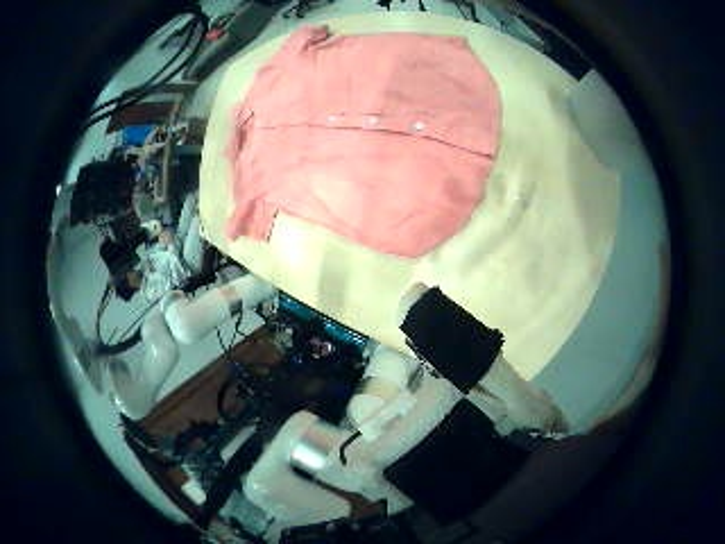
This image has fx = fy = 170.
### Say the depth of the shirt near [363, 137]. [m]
0.242

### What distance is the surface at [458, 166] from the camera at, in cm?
20.4

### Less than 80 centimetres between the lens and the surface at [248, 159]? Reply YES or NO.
YES

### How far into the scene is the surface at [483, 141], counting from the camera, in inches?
6.9

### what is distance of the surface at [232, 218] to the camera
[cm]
36.5

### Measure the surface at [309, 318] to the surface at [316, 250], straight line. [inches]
9.8

